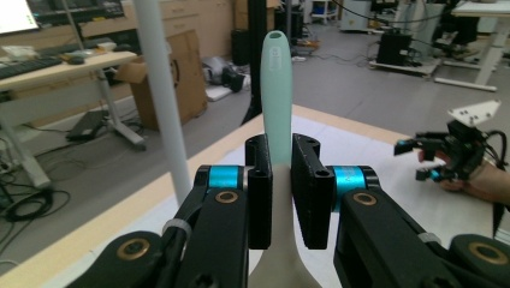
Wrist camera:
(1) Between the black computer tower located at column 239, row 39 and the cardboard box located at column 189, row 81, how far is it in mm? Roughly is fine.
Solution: Approximately 1384 mm.
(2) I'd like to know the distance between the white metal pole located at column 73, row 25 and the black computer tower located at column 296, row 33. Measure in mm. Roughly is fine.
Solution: Approximately 3322 mm.
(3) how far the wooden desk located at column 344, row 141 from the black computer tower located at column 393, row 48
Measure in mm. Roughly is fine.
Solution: Approximately 2841 mm.
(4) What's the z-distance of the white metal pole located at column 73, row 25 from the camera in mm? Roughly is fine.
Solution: Approximately 1532 mm.
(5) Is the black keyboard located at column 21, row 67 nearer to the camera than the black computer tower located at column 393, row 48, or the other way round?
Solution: The black keyboard.
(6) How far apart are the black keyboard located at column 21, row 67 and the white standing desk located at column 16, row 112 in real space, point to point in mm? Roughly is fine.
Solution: Approximately 424 mm.
